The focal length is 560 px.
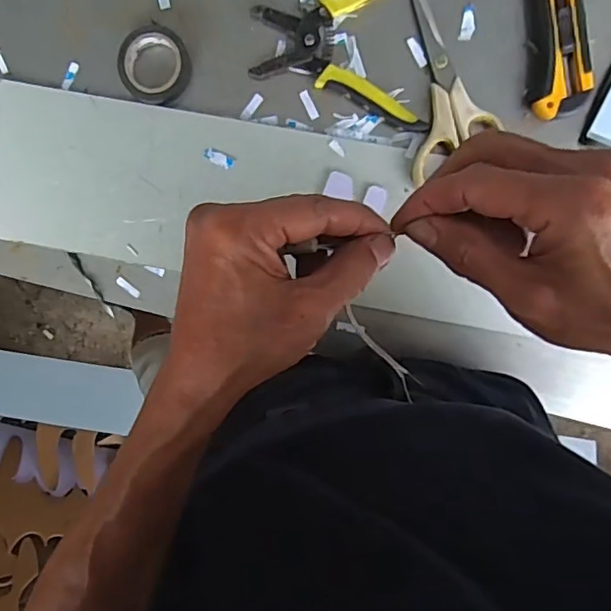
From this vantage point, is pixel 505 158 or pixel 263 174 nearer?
pixel 505 158

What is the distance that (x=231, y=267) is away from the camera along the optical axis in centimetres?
24.3

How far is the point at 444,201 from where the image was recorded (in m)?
0.271

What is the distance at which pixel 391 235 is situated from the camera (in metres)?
0.292

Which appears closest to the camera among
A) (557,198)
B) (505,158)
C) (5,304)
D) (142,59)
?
(557,198)

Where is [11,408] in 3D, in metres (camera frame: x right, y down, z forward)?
(-0.695, 0.242, 1.224)

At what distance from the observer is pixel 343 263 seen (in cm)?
27.4

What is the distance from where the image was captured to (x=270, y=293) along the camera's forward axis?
0.812ft

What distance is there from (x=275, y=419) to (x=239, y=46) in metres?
0.322

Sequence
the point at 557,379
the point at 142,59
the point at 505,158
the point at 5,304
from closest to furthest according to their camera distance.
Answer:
the point at 505,158 < the point at 142,59 < the point at 557,379 < the point at 5,304

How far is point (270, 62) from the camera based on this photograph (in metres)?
0.483

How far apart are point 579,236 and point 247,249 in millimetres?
132

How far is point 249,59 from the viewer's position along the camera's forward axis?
488 millimetres

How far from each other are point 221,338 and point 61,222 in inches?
12.69

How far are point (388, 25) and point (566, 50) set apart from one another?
140 mm

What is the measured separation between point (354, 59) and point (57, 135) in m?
0.268

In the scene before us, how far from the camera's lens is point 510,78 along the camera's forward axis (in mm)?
508

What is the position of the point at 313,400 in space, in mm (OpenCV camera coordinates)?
(3, 68, 400)

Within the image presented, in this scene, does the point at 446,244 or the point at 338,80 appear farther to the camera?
the point at 338,80

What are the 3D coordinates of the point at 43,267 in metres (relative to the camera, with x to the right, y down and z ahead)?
(-0.246, -0.036, 0.494)

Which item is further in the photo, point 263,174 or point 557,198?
point 263,174

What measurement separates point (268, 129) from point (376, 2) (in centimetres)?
13.4

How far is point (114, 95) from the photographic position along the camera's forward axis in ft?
1.584
